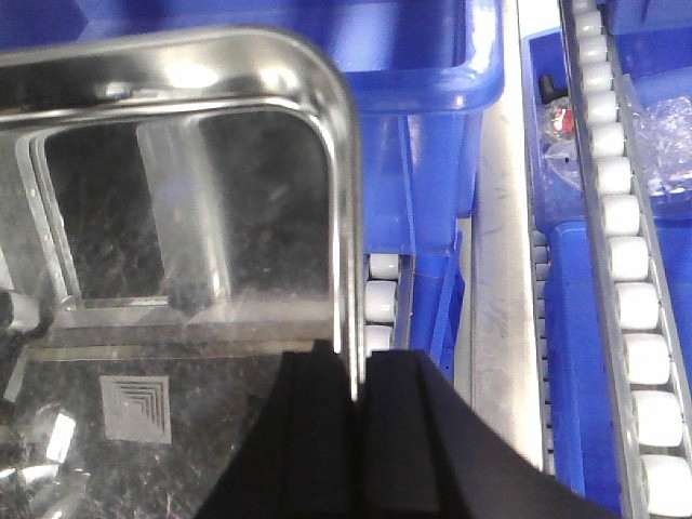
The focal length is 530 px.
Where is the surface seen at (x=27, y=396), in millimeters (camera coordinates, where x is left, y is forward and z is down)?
(127, 213, 61)

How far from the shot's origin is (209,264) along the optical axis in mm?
186

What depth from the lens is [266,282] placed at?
18.0 cm

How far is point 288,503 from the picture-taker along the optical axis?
0.072 metres

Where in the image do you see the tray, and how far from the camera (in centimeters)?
(184, 226), 18.7 centimeters

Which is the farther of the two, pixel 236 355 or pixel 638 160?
pixel 638 160

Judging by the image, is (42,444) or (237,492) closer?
(237,492)

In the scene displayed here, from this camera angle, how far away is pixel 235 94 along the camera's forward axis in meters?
0.159

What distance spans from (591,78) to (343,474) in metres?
0.473

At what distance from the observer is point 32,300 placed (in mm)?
219

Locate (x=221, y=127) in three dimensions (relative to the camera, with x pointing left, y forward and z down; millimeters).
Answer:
(39, 167, -36)

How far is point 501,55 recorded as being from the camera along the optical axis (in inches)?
9.65

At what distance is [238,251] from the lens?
17.9 centimetres

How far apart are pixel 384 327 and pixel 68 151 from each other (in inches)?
11.41

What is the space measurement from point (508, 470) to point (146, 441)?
15.9cm

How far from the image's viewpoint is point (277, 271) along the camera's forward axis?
17.8cm

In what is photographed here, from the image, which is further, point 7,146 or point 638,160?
point 638,160

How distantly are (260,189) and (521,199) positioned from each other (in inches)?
10.93
